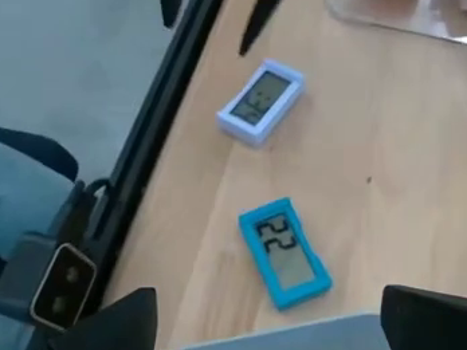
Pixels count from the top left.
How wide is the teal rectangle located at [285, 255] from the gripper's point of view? 1.3 inches
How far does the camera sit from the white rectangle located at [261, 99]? 12.1 inches
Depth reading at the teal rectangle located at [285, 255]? 10.3 inches
